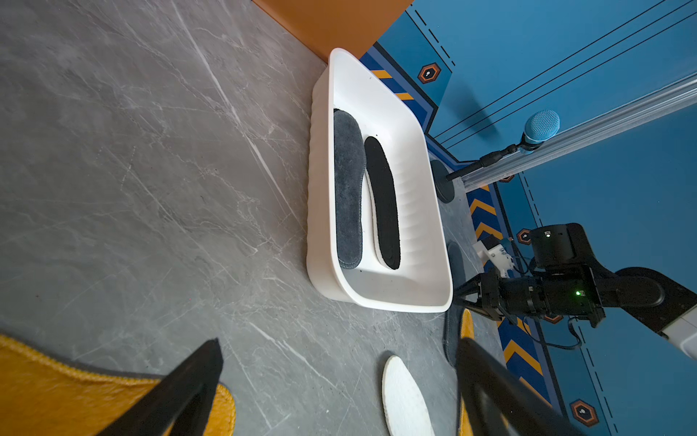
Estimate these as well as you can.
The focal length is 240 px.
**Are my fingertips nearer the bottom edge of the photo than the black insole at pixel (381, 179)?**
Yes

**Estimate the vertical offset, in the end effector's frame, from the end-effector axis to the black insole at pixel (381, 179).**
5.6 centimetres down

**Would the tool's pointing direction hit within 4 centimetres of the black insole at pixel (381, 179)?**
No

